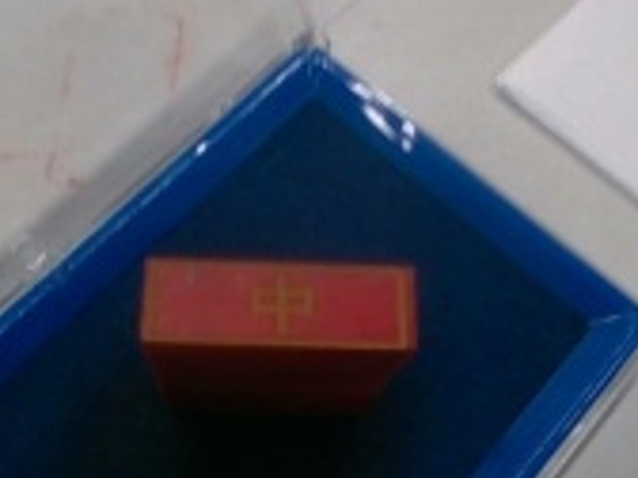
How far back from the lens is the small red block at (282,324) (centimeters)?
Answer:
From the lens, the small red block at (282,324) is about 9.6 centimeters away.
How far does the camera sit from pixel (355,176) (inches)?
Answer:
Pixel (355,176) is at a depth of 6.0 inches.
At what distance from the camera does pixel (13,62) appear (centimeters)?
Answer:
Pixel (13,62) sits 17.3 centimeters from the camera.
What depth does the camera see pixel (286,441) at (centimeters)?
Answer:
In camera coordinates, pixel (286,441) has a depth of 13.3 centimeters.
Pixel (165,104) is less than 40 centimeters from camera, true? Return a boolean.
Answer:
True
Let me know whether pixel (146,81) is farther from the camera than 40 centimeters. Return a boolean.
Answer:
False
